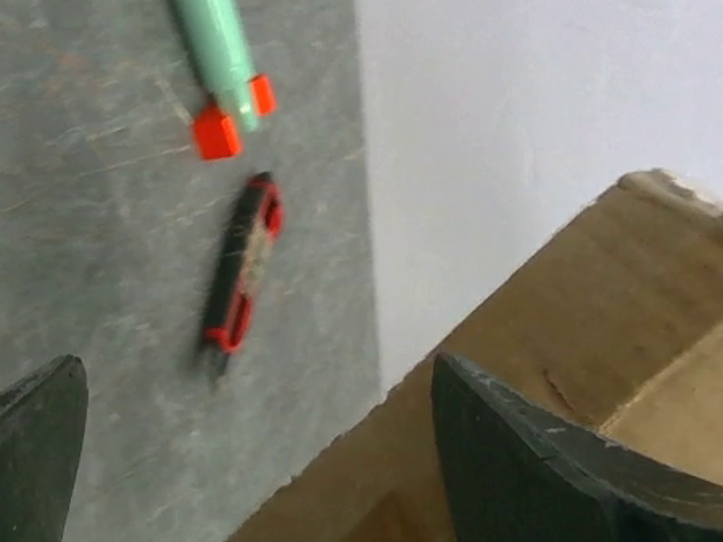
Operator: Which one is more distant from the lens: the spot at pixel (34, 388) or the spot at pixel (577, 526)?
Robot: The spot at pixel (34, 388).
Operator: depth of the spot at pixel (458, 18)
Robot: About 29.8 inches.
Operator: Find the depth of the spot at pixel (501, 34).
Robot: About 29.5 inches.
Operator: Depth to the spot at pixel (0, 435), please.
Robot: About 3.7 inches.
